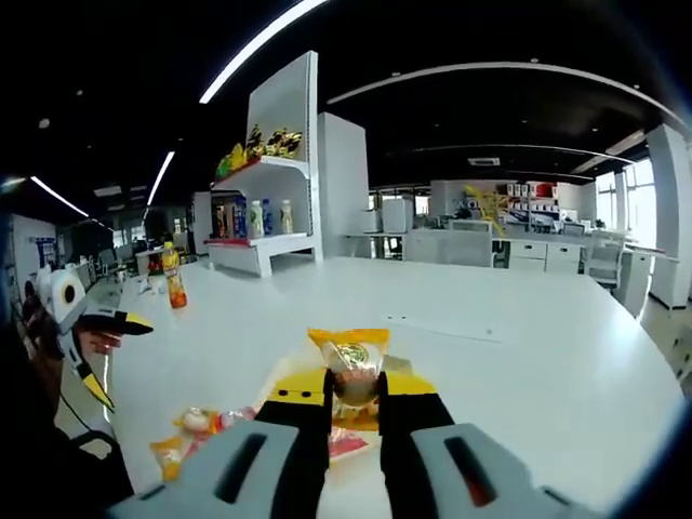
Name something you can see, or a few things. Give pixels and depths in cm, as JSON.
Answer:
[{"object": "table", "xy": [520, 357], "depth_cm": 29.1}, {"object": "yellow-wrapped marshmallow", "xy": [350, 362], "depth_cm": 10.1}, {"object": "orange drink bottle", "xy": [171, 278], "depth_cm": 54.8}]

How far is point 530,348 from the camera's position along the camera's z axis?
305 millimetres

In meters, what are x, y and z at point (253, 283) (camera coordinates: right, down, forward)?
(-0.414, 0.096, 0.850)

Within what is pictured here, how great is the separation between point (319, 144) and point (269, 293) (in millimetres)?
2603

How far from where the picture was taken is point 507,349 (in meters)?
0.322

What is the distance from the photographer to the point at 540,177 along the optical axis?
4.635 meters

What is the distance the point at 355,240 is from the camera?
3.148 m

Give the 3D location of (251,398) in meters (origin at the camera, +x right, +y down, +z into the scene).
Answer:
(-0.150, 0.198, 0.256)

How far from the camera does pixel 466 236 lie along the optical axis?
998 mm

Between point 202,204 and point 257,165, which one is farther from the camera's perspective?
point 202,204

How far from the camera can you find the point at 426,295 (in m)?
0.638

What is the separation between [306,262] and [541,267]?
205.4cm

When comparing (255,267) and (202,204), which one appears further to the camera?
(202,204)

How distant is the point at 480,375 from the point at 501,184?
6.859m

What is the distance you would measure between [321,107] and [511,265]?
327.5cm

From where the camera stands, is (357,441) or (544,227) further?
(544,227)

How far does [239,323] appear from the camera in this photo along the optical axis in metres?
0.494

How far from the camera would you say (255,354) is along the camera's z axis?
0.373 metres
